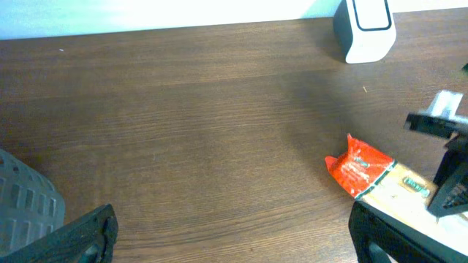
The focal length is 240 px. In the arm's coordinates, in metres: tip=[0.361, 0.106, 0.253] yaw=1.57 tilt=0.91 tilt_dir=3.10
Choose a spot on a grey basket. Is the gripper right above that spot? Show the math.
Grey basket: pixel (31, 201)
Where the gripper would land: (224, 239)
Gap right in the picture ≈ -0.214 m
Gap up in the picture ≈ 0.033 m
Picture right, in the arm's axes = (cos(yaw), sin(yaw)) = (cos(1.57), sin(1.57)) = (0.001, 1.000)
Picture up, in the arm's axes = (-sin(yaw), cos(yaw)) = (-1.000, 0.001)
Move = gap right * picture right + gap up * picture up = -0.214 * (0.001, 1.000) + 0.033 * (-1.000, 0.001) = (-0.033, -0.214) m
New position = tip + move = (0.361, 0.106) + (-0.033, -0.214) = (0.328, -0.108) m
Distance to move = sqrt((-0.033)^2 + (-0.214)^2) = 0.217 m
Lined up (within 0.02 m)? 0.217 >= 0.02, so no
